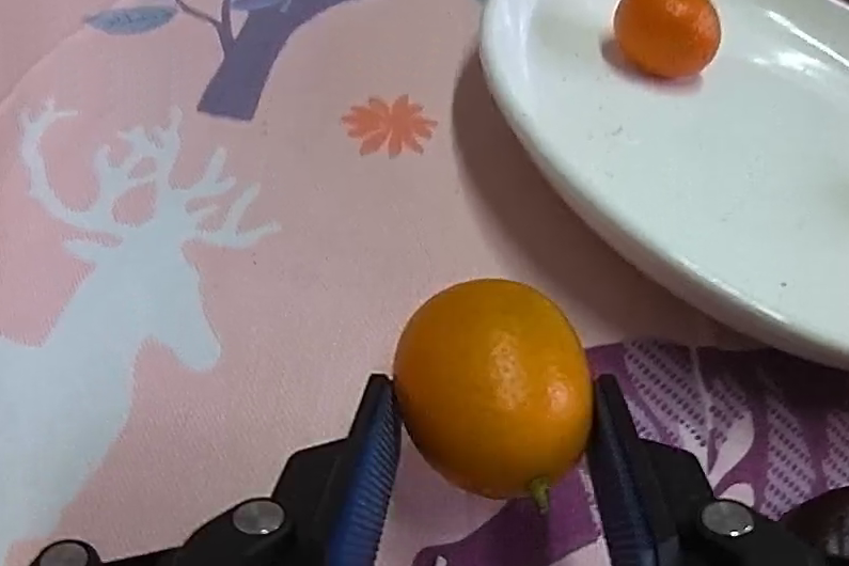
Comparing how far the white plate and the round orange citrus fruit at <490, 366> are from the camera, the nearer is the round orange citrus fruit.
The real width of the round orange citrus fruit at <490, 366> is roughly 1.4 inches.
